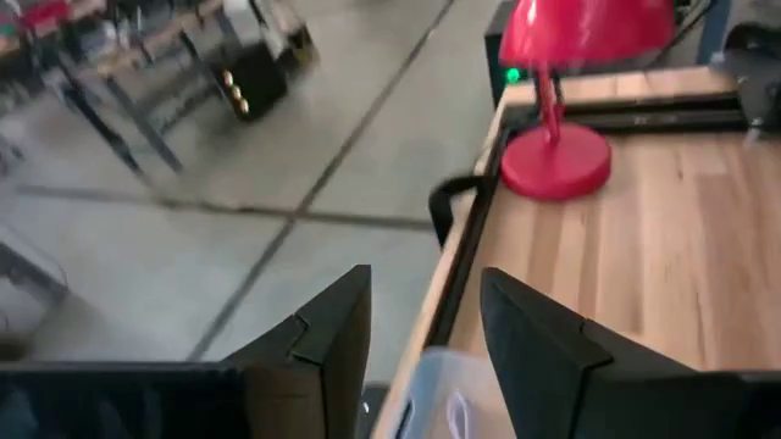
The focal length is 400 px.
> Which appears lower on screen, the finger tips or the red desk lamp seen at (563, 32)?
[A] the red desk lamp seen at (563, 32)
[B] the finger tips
[B] the finger tips
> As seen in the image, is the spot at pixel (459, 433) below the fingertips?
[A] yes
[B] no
[A] yes
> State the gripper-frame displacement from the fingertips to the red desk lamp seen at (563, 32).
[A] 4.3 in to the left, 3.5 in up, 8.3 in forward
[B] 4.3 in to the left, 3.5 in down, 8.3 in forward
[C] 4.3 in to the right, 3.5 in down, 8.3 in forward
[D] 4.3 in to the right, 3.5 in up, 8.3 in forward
[D] 4.3 in to the right, 3.5 in up, 8.3 in forward
